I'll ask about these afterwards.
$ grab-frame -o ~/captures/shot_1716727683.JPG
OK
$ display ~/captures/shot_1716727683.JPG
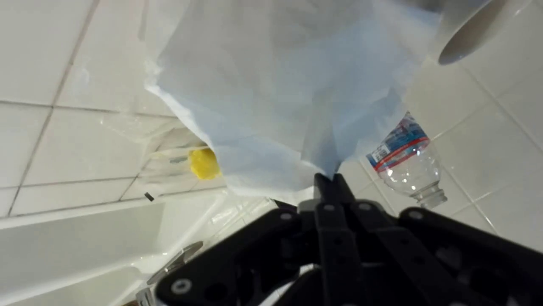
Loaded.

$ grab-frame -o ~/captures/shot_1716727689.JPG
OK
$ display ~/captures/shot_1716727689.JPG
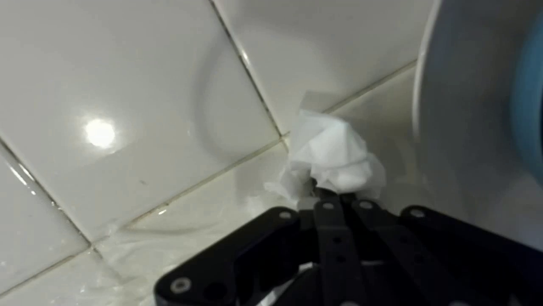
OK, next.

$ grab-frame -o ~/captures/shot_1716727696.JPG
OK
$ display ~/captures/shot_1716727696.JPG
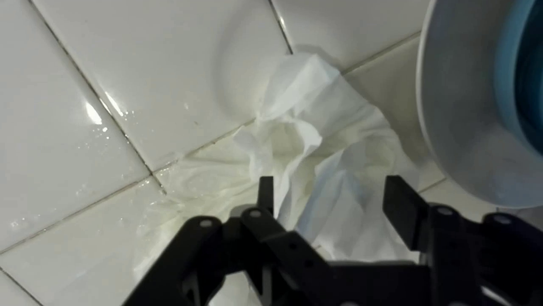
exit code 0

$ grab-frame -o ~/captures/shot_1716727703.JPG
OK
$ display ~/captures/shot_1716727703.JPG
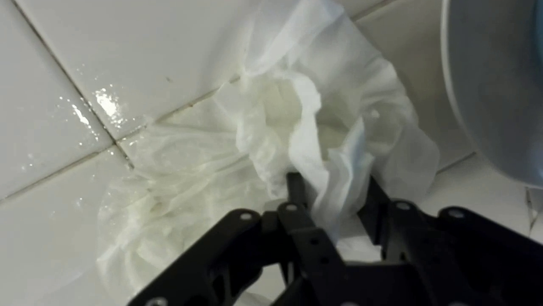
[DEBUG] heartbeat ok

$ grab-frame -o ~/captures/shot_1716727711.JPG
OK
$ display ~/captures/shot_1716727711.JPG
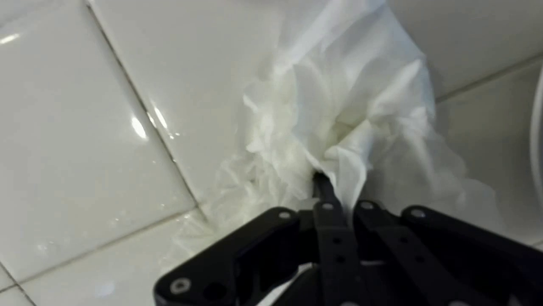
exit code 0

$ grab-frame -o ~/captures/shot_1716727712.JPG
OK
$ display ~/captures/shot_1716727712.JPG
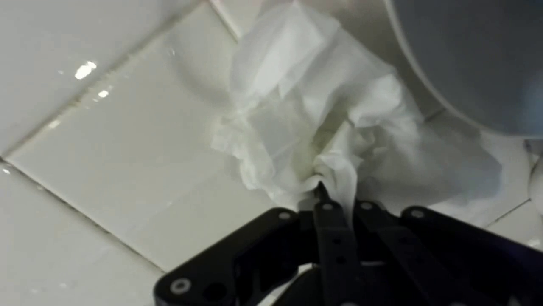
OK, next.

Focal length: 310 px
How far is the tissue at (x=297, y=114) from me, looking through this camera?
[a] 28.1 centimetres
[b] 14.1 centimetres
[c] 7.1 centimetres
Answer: [b] 14.1 centimetres
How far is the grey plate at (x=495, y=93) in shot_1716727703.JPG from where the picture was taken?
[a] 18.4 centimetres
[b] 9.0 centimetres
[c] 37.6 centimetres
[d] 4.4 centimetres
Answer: [a] 18.4 centimetres
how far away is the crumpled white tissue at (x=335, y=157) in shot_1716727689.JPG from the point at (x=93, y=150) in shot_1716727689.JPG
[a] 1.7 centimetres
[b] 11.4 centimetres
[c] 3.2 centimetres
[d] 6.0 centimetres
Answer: [b] 11.4 centimetres
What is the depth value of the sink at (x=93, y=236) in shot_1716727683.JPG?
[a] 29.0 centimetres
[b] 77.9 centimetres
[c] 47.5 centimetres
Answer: [c] 47.5 centimetres
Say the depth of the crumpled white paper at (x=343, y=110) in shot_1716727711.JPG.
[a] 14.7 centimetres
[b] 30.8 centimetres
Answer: [a] 14.7 centimetres
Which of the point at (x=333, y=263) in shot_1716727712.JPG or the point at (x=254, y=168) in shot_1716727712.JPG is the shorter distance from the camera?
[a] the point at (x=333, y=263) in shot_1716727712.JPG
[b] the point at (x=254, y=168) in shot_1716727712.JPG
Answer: [a] the point at (x=333, y=263) in shot_1716727712.JPG
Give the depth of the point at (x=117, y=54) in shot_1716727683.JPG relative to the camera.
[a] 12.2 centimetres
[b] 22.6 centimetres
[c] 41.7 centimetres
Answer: [b] 22.6 centimetres
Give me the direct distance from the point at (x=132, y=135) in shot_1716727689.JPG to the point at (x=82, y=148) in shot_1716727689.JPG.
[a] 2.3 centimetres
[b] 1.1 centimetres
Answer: [a] 2.3 centimetres
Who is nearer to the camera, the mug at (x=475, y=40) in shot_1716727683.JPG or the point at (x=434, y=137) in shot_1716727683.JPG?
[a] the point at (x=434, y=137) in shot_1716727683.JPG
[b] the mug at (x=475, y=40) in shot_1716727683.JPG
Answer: [b] the mug at (x=475, y=40) in shot_1716727683.JPG
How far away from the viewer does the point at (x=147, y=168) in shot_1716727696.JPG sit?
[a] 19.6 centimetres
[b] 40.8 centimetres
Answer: [a] 19.6 centimetres
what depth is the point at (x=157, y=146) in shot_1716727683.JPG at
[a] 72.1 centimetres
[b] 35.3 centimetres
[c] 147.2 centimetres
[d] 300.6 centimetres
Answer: [b] 35.3 centimetres
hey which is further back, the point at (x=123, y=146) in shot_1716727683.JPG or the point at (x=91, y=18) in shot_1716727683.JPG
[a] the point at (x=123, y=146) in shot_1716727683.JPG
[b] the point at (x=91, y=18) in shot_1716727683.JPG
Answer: [a] the point at (x=123, y=146) in shot_1716727683.JPG
